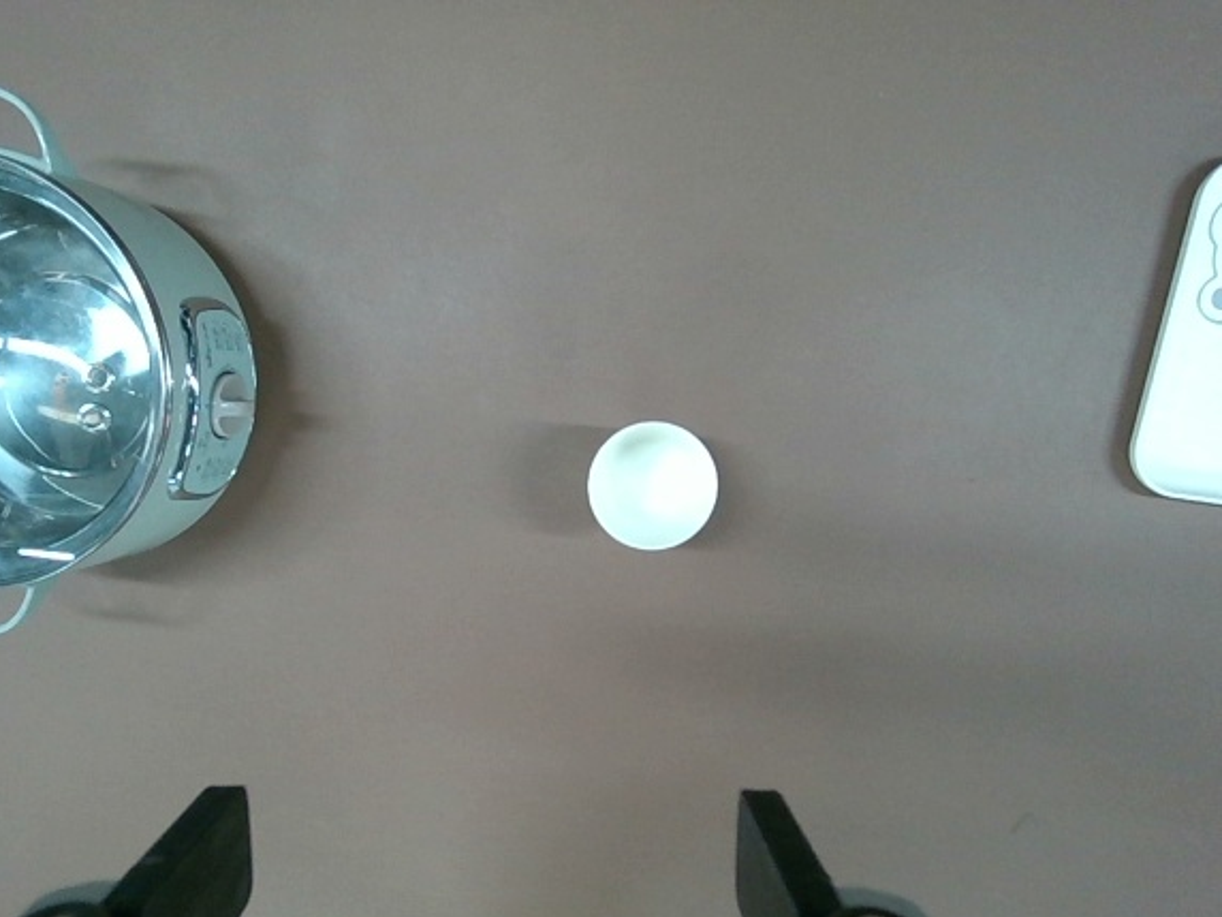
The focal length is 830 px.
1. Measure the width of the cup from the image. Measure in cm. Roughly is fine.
I'd say 8 cm.
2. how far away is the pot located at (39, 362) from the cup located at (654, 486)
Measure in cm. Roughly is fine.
Around 39 cm, point to point.
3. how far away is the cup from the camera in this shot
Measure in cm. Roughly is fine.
Its depth is about 50 cm.
